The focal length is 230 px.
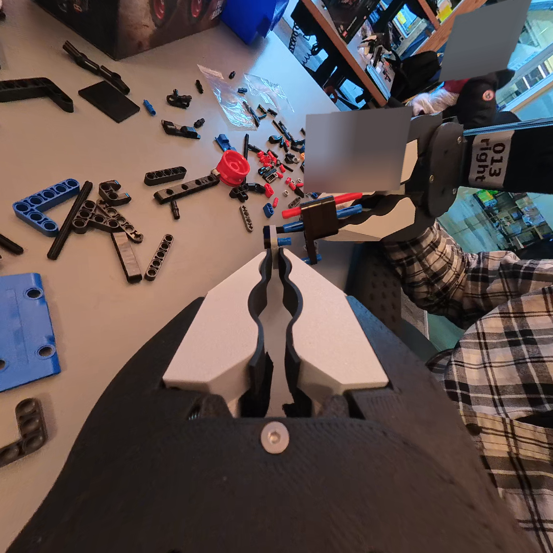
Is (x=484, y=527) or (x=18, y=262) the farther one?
(x=18, y=262)

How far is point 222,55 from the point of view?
346 mm

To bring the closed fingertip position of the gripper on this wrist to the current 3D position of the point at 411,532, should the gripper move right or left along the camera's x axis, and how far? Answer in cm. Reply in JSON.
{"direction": "right", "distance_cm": 2.2}

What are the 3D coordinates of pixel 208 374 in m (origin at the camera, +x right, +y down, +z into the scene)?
(-0.019, 0.028, 0.065)

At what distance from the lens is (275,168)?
1.026 feet

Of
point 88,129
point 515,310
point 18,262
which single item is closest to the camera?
point 18,262

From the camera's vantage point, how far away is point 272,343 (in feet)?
0.677

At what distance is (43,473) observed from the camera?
107mm

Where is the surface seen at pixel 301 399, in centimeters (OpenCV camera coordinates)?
(2.2, 10.5, 19.8)

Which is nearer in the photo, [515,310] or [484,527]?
[484,527]

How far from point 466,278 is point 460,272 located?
18 mm

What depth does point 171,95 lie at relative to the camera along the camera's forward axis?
24.1cm

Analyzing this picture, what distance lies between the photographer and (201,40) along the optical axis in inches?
12.90

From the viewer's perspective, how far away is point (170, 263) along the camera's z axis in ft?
0.592

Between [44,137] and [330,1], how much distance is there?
1863mm

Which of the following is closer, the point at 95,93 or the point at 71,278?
the point at 71,278

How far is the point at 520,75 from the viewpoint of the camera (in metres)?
3.298

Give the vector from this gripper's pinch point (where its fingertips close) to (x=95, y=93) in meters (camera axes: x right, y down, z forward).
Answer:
(-0.153, -0.139, 0.044)

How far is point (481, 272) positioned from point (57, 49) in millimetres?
562

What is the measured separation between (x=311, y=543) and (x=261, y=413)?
0.497 feet

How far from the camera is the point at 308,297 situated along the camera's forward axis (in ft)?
0.310

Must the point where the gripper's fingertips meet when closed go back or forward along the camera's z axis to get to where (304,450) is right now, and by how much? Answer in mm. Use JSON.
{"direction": "back", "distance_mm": 105}

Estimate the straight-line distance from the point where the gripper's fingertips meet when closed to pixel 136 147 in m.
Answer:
0.164

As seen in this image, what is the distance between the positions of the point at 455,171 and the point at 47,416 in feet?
1.055

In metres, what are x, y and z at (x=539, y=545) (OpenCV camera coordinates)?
(0.195, 0.200, 0.172)

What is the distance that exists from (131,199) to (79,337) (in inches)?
4.23

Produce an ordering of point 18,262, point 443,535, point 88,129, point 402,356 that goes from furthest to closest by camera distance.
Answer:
point 88,129 → point 18,262 → point 402,356 → point 443,535
